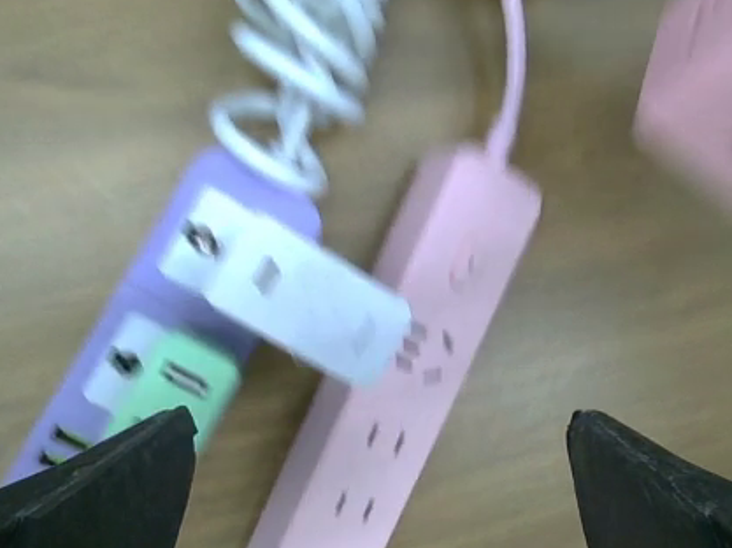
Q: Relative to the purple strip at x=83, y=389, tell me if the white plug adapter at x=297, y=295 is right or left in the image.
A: Right
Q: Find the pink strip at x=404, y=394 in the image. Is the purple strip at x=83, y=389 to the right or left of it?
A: Left
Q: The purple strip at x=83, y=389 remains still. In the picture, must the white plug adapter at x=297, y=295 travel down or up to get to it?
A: Down
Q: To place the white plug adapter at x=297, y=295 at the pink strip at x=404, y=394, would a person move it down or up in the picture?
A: Down
